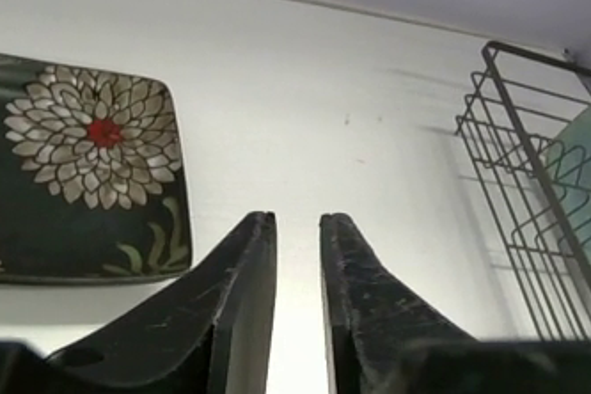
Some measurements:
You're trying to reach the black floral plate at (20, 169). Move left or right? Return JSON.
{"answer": "left"}
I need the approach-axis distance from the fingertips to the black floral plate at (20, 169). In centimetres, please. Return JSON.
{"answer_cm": 20.4}
